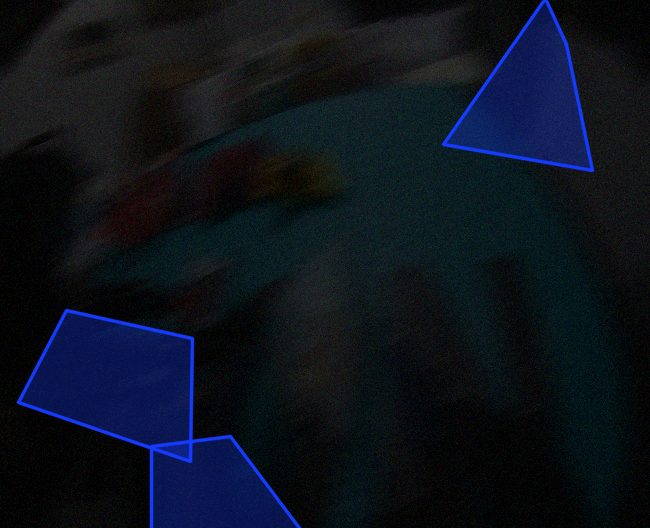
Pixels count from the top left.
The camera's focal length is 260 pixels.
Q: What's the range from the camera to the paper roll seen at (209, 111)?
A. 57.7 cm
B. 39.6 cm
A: B.
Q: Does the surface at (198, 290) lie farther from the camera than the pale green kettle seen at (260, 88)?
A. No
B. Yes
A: A.
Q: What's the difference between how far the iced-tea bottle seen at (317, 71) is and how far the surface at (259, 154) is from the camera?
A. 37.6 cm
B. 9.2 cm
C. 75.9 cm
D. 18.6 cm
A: B.
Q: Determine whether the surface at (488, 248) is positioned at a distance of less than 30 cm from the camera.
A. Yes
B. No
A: A.
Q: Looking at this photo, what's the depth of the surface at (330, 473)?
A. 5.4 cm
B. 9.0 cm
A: B.
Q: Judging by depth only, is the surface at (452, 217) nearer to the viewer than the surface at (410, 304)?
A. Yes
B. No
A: B.
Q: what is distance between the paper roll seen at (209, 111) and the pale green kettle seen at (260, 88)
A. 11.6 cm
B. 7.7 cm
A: A.
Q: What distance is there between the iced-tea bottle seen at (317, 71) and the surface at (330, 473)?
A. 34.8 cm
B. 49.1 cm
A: B.
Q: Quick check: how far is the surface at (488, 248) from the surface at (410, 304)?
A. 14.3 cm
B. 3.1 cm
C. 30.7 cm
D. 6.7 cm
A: D.
